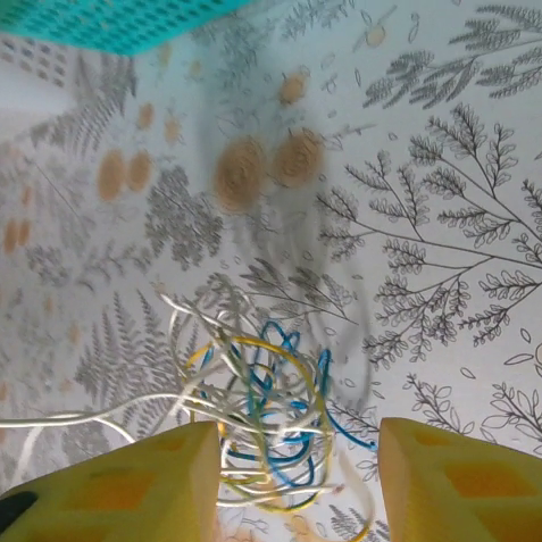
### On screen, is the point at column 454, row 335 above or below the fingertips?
The point at column 454, row 335 appears above the fingertips in the photo.

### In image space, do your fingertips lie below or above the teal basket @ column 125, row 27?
The fingertips appear below the teal basket @ column 125, row 27 in the picture.

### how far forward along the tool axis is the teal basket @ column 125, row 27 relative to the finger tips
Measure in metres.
Close to 0.24 m.

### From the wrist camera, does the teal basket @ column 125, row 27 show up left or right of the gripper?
Hmm, left.

